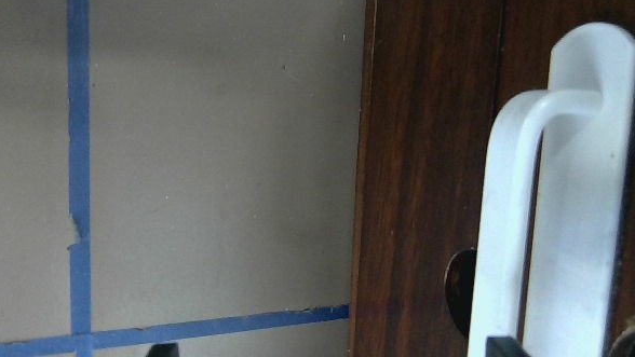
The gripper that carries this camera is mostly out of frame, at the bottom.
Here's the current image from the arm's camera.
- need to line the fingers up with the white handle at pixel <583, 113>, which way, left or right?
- right
